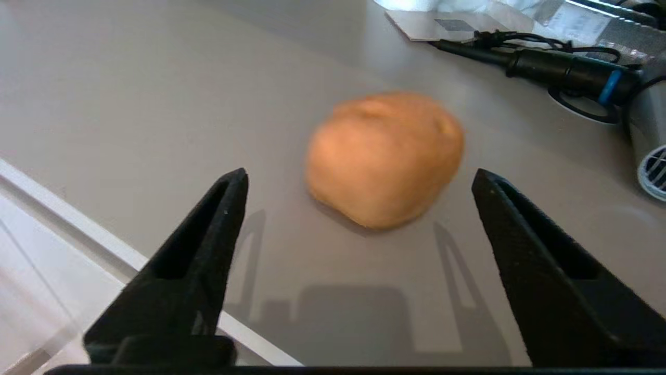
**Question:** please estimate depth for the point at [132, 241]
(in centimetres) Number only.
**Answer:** 12.6

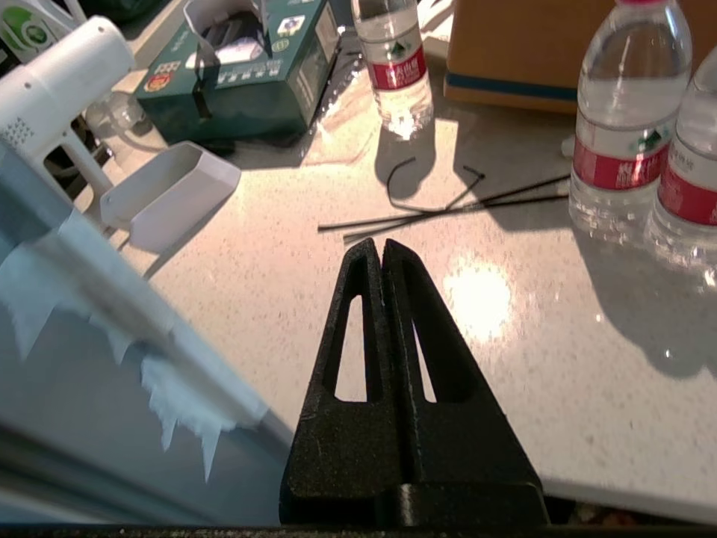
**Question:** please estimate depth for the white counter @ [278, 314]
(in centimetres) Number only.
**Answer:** 47.5

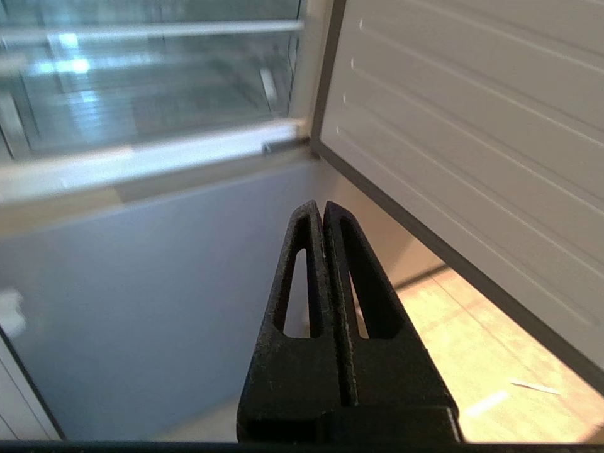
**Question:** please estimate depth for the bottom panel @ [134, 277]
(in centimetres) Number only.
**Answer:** 67.7

